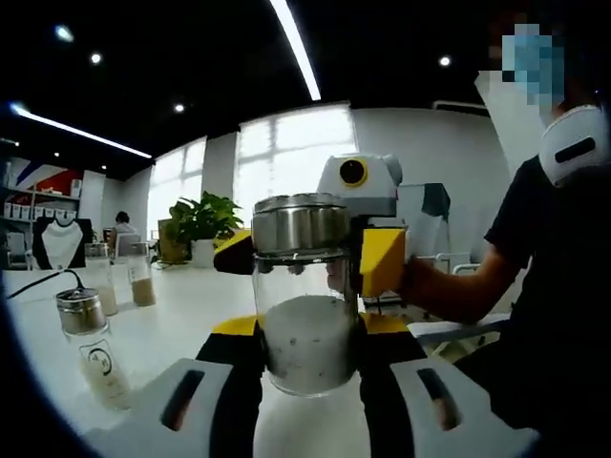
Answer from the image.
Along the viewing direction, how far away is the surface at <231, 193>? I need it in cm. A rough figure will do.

261 cm

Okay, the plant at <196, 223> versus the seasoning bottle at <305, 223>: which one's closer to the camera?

the seasoning bottle

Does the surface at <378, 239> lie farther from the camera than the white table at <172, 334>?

nope

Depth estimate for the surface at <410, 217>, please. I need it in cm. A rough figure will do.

192 cm

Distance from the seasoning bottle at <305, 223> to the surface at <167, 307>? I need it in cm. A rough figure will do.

37 cm

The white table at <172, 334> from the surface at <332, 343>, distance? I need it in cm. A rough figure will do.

24 cm

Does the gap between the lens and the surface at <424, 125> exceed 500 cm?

nope

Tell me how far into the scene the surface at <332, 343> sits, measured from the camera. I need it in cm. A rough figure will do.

7 cm

